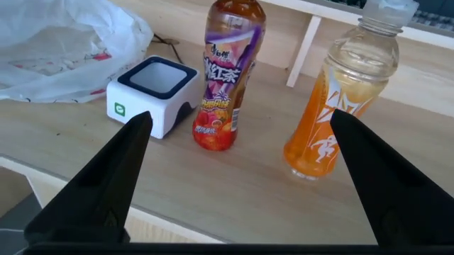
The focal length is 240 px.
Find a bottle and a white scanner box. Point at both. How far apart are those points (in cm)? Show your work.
Bottle: at (362, 59), depth ≈ 22.1 cm
White scanner box: at (157, 88), depth ≈ 33.5 cm
Offset across the image ≈ 22.5 cm
Depth offset = 33.5 − 22.1 = 11.4 cm
Distance = √(offset across the image² + depth offset²) = √(22.5² + 11.4²) = 25.2 cm
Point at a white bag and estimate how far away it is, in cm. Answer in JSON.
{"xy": [74, 41], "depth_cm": 52.7}
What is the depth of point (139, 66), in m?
0.37
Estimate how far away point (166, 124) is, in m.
0.33
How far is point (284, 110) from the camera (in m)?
0.47
